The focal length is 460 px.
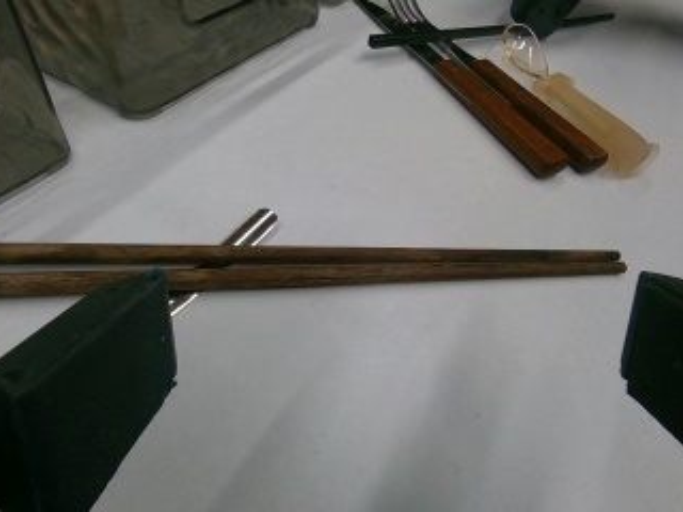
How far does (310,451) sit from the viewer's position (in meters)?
0.128

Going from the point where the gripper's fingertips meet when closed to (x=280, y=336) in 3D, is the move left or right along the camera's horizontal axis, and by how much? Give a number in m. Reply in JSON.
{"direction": "left", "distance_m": 0.033}

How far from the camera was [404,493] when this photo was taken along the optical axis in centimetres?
12.3

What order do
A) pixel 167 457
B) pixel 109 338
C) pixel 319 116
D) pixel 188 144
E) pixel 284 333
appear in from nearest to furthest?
1. pixel 109 338
2. pixel 167 457
3. pixel 284 333
4. pixel 188 144
5. pixel 319 116

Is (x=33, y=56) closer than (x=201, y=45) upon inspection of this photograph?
Yes

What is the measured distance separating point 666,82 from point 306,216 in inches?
11.18

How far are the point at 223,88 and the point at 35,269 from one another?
12.7 cm

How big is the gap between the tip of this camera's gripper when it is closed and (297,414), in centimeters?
5.1

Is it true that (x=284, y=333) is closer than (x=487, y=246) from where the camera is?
Yes

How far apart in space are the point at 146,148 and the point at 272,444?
13.8cm

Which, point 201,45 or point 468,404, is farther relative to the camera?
point 201,45

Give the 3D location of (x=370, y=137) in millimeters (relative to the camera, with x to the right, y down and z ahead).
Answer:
(14, -58, 225)

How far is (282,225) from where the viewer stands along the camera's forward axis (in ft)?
0.594

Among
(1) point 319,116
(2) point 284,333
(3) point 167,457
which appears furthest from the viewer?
(1) point 319,116

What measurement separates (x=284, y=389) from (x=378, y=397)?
0.093 feet

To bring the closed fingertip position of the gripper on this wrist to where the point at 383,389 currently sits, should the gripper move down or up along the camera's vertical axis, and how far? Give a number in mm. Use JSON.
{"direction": "down", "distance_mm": 33}

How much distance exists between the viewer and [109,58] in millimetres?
190

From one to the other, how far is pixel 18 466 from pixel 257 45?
0.242m

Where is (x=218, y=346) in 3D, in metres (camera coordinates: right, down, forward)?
(-0.038, 0.028, 0.145)

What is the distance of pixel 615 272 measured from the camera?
0.604ft

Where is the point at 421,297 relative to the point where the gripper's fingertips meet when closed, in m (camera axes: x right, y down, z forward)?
(0.015, 0.007, 0.053)

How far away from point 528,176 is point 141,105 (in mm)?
181

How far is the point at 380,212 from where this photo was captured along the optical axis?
7.57 inches

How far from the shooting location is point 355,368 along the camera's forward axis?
14.5 centimetres

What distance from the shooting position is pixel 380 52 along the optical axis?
0.283 meters

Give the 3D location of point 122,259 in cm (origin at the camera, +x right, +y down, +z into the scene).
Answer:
(-7.3, 0.1, 15.7)

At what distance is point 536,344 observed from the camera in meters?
0.159
